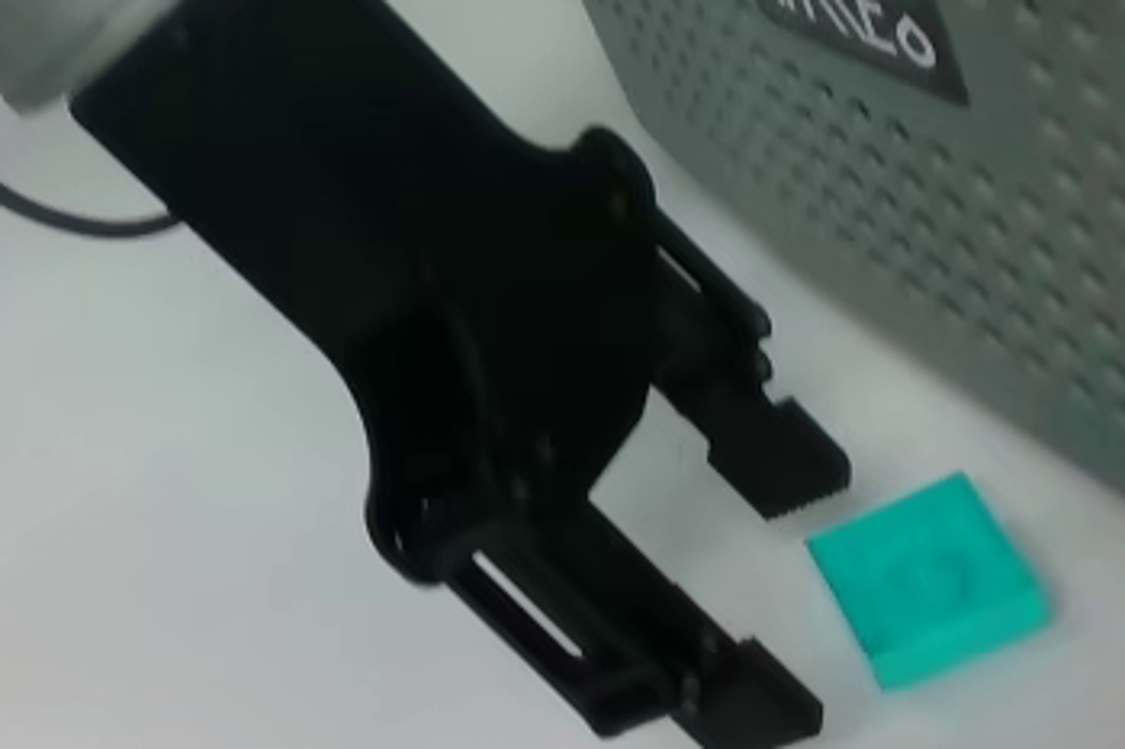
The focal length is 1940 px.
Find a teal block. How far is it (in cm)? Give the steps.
Location: (924, 577)
Edge pixels: (849, 622), (1013, 540)
Apparent span = √((1013 − 849)² + (622 − 540)²) = 183 px
Physical span ≈ 3.1 cm
Distance = focal length × physical span / apparent span = 1940 × 3.1 / 183 = 32.9 cm
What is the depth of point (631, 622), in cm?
29.2
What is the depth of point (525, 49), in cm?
52.9
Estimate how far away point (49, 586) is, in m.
0.443
